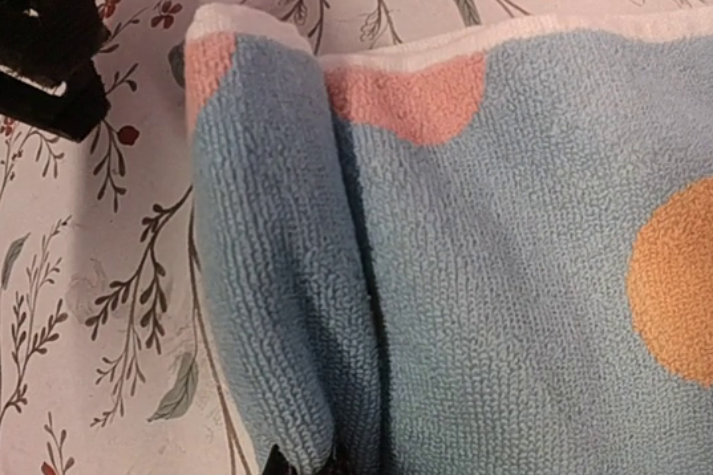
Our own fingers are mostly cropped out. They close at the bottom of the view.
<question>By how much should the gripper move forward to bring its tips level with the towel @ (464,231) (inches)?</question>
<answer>0.8</answer>
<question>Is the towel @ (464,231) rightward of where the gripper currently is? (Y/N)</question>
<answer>Y</answer>
